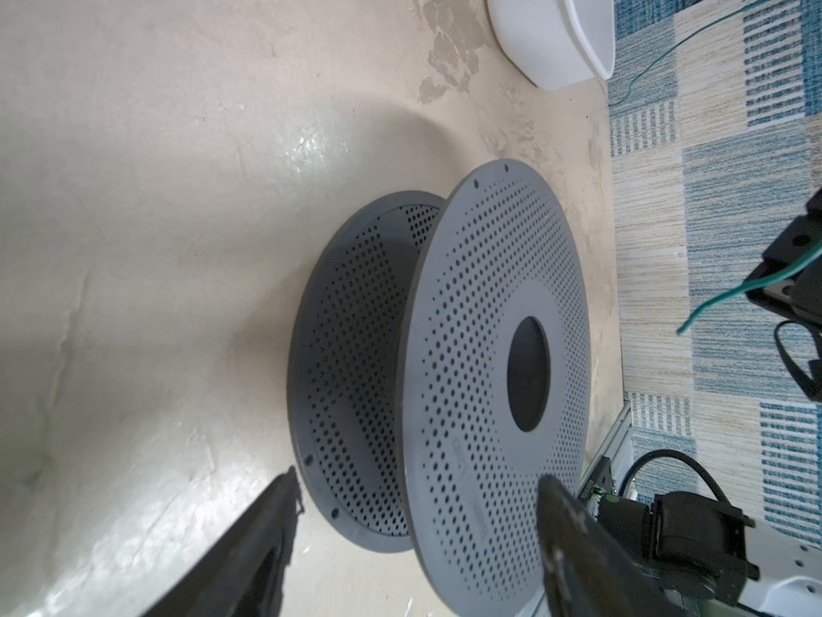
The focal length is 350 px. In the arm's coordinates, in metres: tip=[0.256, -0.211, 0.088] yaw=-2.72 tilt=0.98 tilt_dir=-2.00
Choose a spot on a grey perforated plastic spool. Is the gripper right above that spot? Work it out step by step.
Grey perforated plastic spool: at (350, 318)
Going straight down, the gripper lands at: (277, 444)
Gap right in the image ≈ 0.031 m
Gap up in the image ≈ 0.050 m
Image right, in the arm's axes = (cos(yaw), sin(yaw)) = (cos(-2.72), sin(-2.72)) = (-0.912, -0.409)
Image up, in the arm's axes = (-sin(yaw), cos(yaw)) = (0.409, -0.912)
Move = gap right * image right + gap up * image up = 0.031 * (-0.912, -0.409) + 0.050 * (0.409, -0.912) = (-0.008, -0.058) m
Target = tip + move = (0.256, -0.211) + (-0.008, -0.058) = (0.248, -0.269) m
Length of the move = sqrt((-0.008)^2 + (-0.058)^2) = 0.059 m
Lined up (within 0.02 m)? 0.059 >= 0.02, so no
